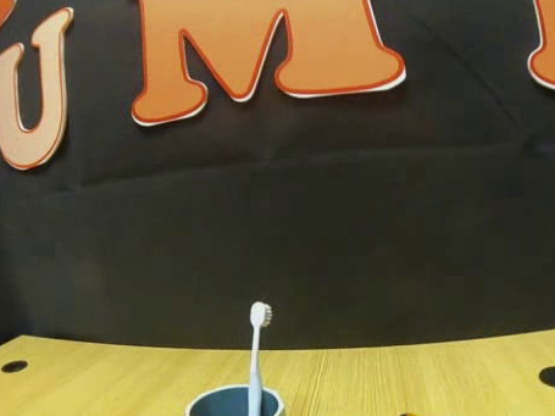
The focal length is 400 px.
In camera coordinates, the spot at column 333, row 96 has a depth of 0.435 m.
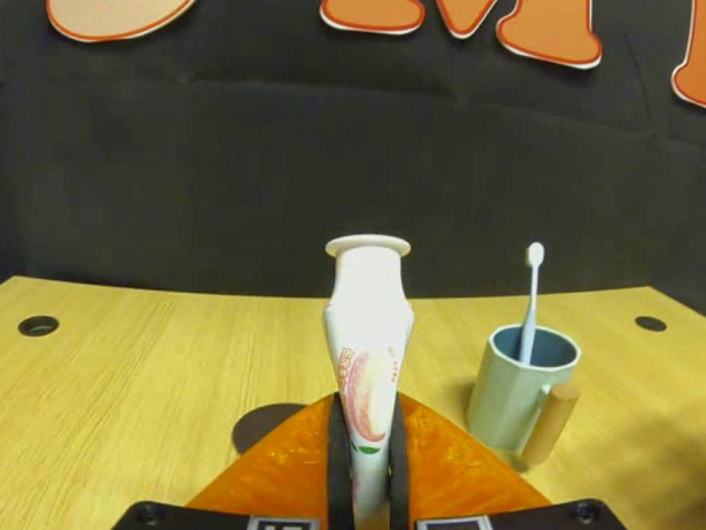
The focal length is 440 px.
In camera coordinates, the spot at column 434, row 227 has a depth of 0.568 m.
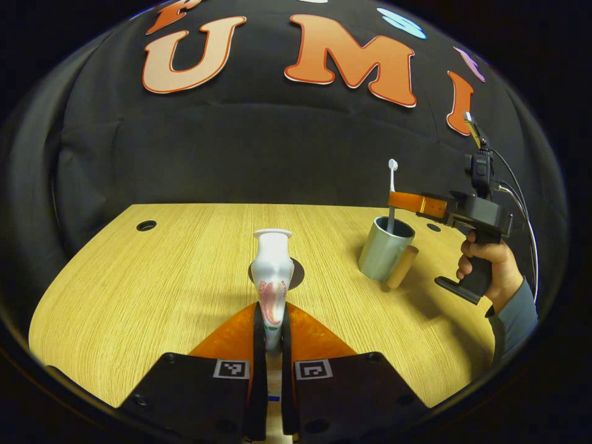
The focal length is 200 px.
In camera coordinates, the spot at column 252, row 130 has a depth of 0.451 m.
